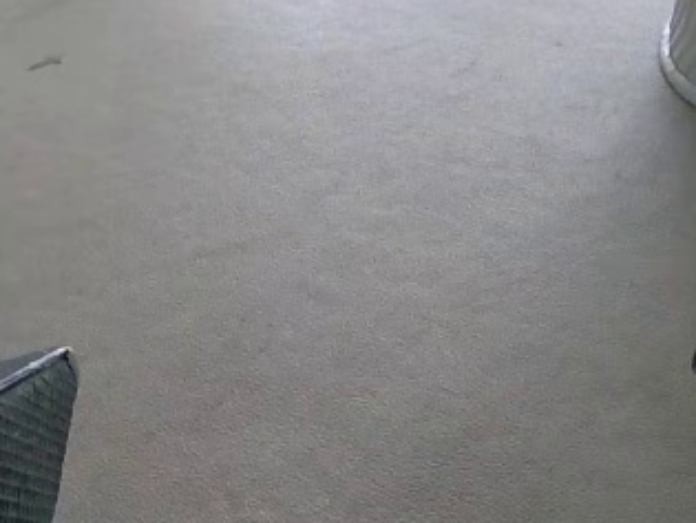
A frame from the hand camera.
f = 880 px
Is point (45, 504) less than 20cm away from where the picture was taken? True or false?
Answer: True
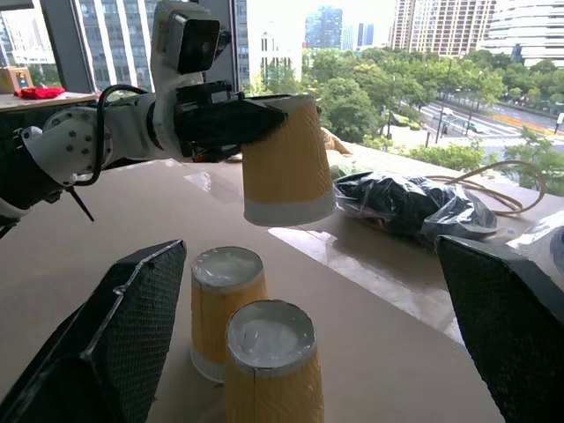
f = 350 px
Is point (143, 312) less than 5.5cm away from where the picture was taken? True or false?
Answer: False
